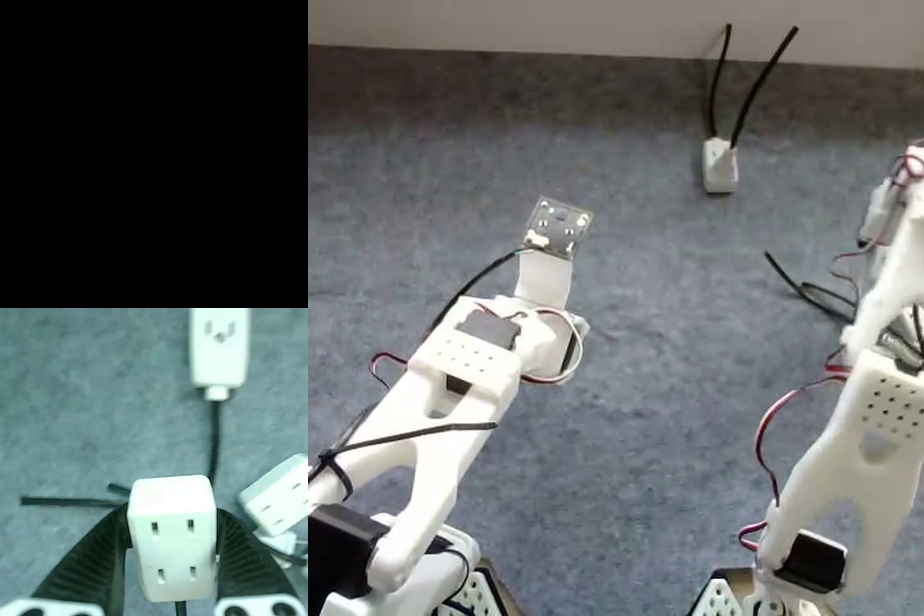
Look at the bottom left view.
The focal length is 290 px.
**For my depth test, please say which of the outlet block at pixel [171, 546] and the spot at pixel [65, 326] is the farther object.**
The spot at pixel [65, 326] is the farther one.

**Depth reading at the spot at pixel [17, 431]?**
I'd estimate 18.8 cm.

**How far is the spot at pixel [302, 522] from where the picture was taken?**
The spot at pixel [302, 522] sits about 18.5 cm away.

